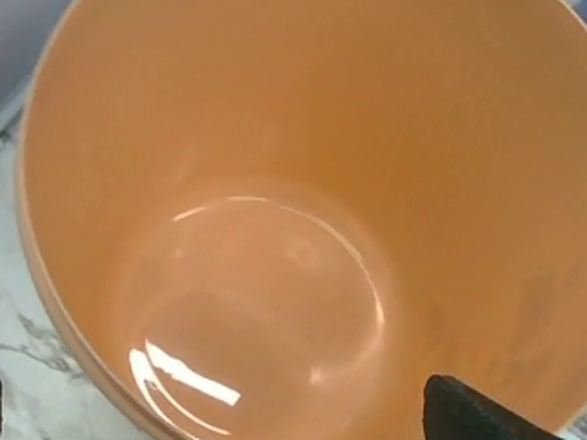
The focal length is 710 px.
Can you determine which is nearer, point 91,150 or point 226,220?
point 91,150

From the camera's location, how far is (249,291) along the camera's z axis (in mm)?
490

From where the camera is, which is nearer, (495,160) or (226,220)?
(495,160)

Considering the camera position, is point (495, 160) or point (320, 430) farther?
point (320, 430)

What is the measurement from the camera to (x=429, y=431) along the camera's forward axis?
14.4 centimetres

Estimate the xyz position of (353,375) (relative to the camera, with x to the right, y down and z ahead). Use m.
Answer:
(0.041, 0.106, 0.482)

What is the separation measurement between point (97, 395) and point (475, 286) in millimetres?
242

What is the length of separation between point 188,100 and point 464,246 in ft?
0.56

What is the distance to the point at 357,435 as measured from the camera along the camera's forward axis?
461 mm

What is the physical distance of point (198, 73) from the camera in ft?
1.22

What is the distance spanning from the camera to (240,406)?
45.9cm

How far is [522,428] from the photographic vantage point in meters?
0.11

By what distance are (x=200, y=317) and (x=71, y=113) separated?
0.21 m

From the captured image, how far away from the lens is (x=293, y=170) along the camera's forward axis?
0.48 meters

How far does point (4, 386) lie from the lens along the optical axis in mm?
434

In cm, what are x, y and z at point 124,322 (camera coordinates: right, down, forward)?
(-11.3, 6.8, 46.4)

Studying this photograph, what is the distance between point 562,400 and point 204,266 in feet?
0.92

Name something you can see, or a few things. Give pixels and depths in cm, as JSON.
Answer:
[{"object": "orange bucket", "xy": [348, 184], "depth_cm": 47.2}]
